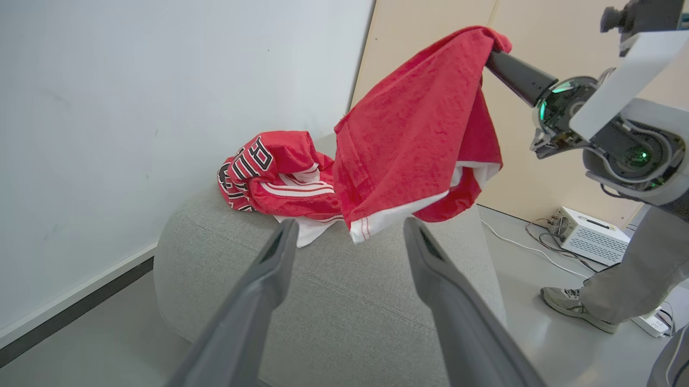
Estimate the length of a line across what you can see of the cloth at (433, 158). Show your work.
Actual size ≈ 16.9 cm
Opposite edges: (408, 61), (449, 218)
Size in pixels = √((449 - 408)² + (218 - 61)²) = 162 px
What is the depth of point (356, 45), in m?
1.42
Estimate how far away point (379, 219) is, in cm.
22.3
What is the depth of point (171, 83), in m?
0.54
